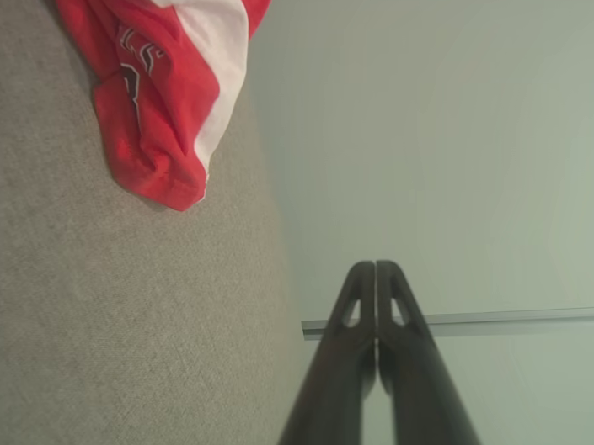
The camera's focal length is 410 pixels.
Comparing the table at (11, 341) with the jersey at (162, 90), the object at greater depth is the jersey.
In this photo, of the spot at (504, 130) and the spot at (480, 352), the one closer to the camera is the spot at (504, 130).
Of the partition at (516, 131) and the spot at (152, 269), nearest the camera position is the spot at (152, 269).
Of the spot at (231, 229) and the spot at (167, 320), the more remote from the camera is the spot at (231, 229).
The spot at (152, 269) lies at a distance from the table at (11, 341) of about 8.2cm.
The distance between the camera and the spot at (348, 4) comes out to 66.9cm.
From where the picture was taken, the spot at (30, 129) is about 18.0cm away.
